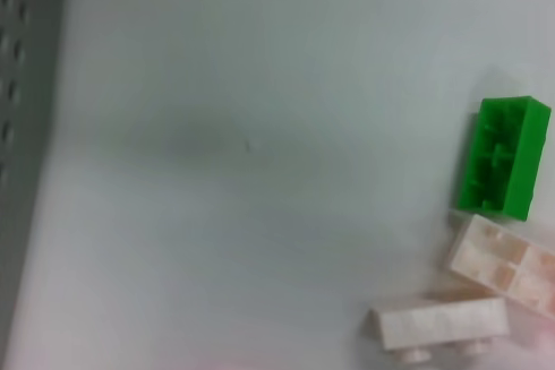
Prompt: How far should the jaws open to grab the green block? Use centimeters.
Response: 2.0 cm

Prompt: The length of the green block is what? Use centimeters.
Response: 3.2 cm

